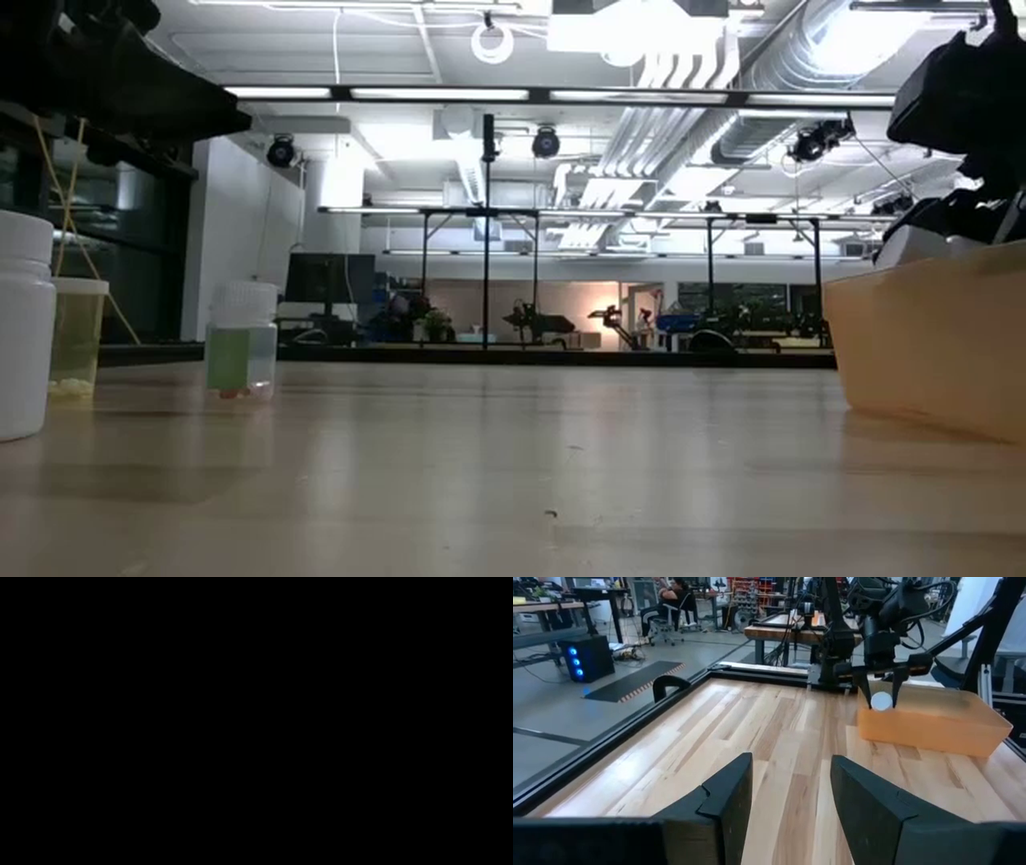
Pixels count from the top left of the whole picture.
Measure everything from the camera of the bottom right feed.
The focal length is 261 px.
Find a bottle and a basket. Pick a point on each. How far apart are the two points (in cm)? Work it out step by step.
Bottle: pixel (881, 700), depth ≈ 48.4 cm
Basket: pixel (938, 725), depth ≈ 46.1 cm
Gap in the image plane ≈ 10.4 cm
Depth gap = 48.4 - 46.1 = 2.3 cm
Straight-line distance = √(gap in the image plane² + depth gap²) = √(10.4² + 2.3²) = 10.7 cm
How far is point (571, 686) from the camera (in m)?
2.976
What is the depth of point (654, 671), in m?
3.541
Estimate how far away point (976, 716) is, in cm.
52.8
